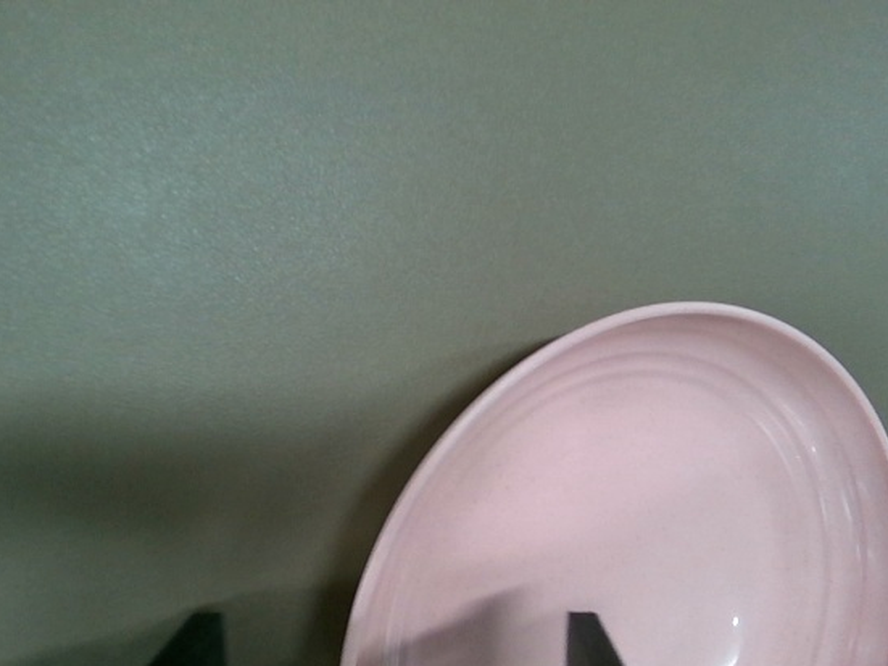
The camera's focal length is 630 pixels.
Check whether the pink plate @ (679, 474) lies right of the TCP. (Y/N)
Y
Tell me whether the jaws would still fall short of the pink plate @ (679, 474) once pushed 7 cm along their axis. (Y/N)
N
